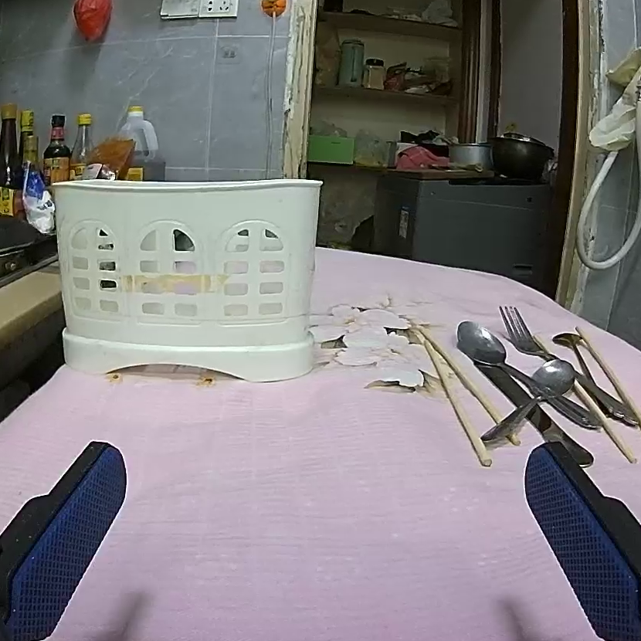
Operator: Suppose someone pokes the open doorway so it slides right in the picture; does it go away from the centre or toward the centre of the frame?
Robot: away from the centre
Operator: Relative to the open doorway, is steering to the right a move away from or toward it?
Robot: toward
